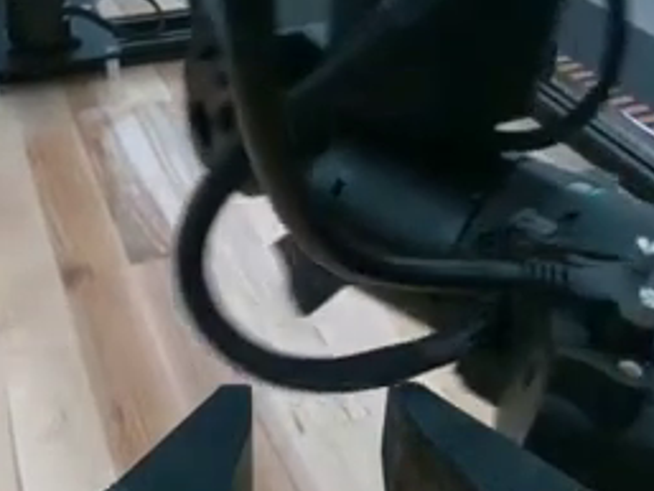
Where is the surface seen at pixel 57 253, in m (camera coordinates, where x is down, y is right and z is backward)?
(0.005, -0.177, -0.526)

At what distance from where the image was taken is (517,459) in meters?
0.083

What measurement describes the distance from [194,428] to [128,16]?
77.9 cm

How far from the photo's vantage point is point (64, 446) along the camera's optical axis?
39.8 centimetres

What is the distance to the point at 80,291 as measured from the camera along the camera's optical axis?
0.497 metres

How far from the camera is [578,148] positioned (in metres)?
0.678

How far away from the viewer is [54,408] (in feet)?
1.370

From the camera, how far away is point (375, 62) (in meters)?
0.201

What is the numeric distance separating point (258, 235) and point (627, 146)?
295 mm

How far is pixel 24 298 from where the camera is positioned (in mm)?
486

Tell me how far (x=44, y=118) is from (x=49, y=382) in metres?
0.315

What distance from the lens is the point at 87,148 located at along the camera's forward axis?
2.089ft

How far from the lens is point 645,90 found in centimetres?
287.9

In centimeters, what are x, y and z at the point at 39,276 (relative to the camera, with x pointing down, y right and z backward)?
(1.9, -18.1, -50.5)

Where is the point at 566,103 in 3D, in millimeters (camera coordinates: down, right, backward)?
(-117, 195, -713)
